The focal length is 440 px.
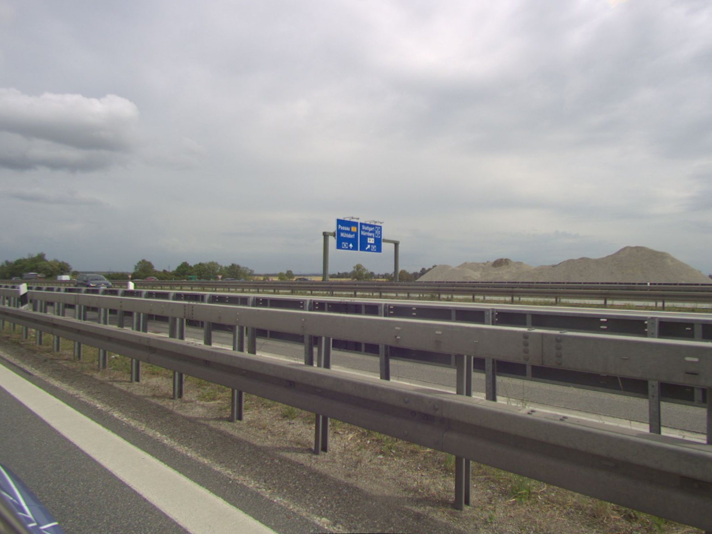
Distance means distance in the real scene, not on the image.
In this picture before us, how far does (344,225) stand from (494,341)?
50.1m

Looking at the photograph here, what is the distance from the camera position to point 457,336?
33.2ft

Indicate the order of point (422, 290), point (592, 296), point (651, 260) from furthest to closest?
1. point (651, 260)
2. point (422, 290)
3. point (592, 296)

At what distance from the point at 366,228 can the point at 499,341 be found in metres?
53.2

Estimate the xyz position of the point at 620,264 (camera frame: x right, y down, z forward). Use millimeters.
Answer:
(43762, -319, 72461)

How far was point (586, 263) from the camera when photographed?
7665cm

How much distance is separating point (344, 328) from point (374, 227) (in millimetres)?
51893

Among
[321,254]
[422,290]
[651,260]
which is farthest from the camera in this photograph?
[651,260]

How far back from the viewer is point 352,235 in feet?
198

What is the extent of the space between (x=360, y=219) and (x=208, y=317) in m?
46.0

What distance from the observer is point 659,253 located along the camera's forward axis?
7116 centimetres

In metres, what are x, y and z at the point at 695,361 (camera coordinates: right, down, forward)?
(5.60, 1.51, 7.22)

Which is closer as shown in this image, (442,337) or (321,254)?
(442,337)

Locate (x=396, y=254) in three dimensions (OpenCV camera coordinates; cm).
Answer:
(631, -189, 6832)

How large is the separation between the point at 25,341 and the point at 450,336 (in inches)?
393

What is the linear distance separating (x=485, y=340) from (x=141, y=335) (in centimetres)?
822

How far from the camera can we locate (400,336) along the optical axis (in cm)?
1057

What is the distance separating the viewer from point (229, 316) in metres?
16.1

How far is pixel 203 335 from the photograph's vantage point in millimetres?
11233

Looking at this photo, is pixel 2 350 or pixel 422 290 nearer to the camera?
pixel 2 350

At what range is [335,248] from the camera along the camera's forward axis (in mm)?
57536

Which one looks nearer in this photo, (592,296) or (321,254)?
(592,296)

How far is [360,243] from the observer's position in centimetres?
6156
